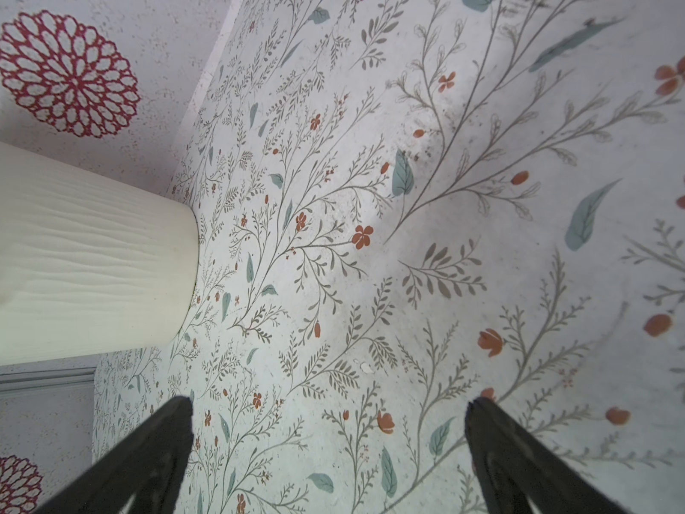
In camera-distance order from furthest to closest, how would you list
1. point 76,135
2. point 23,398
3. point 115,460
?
point 23,398
point 76,135
point 115,460

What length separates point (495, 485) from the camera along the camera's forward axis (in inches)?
3.29

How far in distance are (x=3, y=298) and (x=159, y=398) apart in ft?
0.803

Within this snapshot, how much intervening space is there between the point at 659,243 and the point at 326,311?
0.184m

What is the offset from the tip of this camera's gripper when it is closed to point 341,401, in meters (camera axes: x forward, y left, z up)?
(0.112, -0.003, -0.048)

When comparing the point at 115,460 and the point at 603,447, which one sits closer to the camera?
the point at 115,460

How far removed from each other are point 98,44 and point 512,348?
64.6 centimetres

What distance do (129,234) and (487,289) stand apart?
392mm

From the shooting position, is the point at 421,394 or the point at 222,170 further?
the point at 222,170

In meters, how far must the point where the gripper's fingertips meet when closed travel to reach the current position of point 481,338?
0.097

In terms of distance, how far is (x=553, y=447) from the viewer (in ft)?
0.425

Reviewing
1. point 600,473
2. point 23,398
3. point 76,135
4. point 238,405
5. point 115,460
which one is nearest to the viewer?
point 115,460

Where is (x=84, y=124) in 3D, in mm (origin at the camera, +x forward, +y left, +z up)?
(478, 451, 215)

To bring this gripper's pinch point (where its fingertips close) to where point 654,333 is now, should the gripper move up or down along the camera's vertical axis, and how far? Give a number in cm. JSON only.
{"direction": "up", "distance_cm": 2.1}

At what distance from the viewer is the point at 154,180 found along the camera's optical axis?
0.590 meters

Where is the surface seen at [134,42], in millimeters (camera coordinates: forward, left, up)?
(444, 338, 325)

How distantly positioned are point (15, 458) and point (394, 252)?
1.001 meters

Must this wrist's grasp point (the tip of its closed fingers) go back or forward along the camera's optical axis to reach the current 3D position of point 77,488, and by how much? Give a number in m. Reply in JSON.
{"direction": "back", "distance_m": 0.037}

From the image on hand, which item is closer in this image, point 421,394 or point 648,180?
point 648,180

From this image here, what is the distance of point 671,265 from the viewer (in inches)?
4.49

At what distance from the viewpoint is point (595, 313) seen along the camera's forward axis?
0.126 m

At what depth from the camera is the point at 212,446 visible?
0.314 meters

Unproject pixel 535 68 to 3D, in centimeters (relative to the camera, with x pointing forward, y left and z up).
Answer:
(15.3, -10.2, 9.3)

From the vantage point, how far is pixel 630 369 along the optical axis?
0.117 meters

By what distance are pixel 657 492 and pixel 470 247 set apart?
10.9 centimetres

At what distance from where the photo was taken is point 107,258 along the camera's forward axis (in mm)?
322

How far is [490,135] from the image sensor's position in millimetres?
164
